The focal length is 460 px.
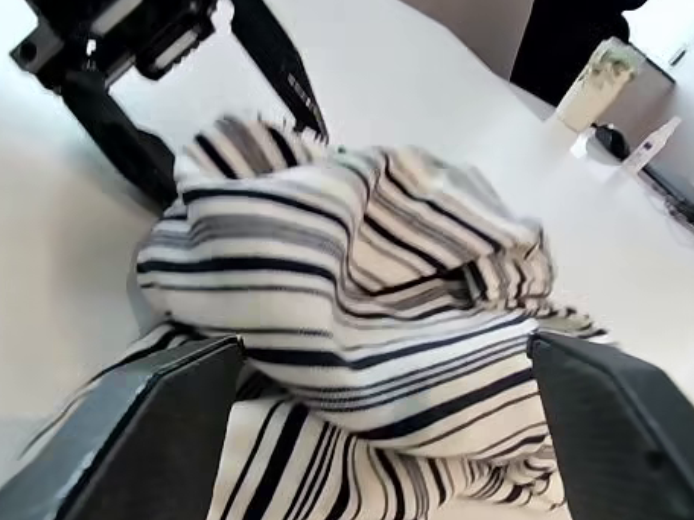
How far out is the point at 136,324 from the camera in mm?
154

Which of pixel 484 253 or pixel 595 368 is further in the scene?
pixel 484 253

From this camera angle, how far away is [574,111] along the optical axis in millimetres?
861

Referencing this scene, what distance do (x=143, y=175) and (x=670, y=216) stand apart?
0.800m

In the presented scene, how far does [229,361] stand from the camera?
0.321 ft

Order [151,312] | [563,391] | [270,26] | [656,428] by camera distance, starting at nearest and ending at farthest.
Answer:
1. [656,428]
2. [563,391]
3. [151,312]
4. [270,26]

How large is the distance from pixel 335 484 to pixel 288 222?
7.6cm

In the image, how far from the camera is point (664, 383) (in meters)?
0.063

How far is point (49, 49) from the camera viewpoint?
0.206 m

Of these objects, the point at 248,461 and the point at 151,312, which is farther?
the point at 151,312

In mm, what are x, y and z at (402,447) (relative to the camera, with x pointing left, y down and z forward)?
(-17, 58, 137)

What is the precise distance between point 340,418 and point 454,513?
0.164 ft

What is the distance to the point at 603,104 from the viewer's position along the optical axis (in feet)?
2.746

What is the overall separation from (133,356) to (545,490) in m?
0.151

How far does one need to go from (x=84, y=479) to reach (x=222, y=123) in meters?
0.157

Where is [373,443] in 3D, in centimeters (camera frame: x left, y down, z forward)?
(-0.8, 5.6, 13.5)

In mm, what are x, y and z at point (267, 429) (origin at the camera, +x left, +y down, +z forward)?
(22, 48, 127)

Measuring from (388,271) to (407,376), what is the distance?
57 mm

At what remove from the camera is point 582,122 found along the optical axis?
862 mm

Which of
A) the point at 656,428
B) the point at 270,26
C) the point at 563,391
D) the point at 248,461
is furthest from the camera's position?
the point at 270,26

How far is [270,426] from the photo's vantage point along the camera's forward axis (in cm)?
12.9

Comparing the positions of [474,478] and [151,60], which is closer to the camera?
[474,478]

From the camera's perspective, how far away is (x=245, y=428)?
12.6 cm
